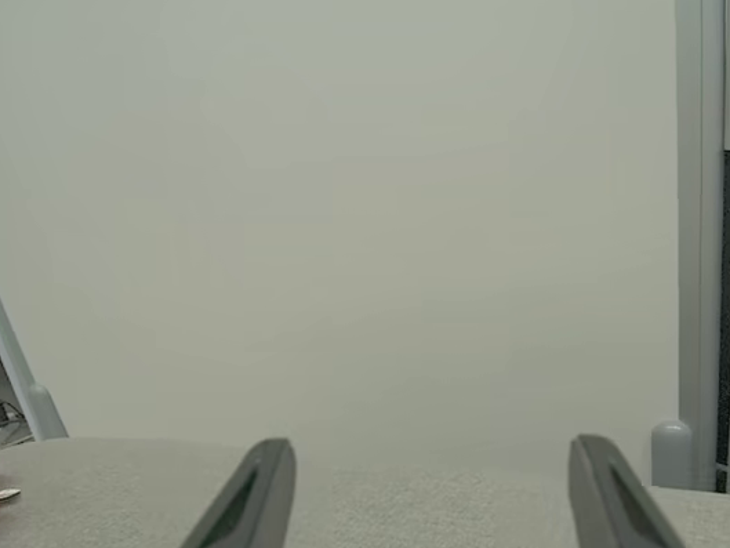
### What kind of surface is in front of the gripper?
It is a light grey surface with a rough, fabric-like texture.

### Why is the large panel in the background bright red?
It isn't red; it's a pale grey-white.

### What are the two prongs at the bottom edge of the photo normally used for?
Gripping and picking up objects

### How far is it from the spot at pixel (683, 166) over to the spot at pixel (591, 166)? (in centimeters) Number only.
7.7

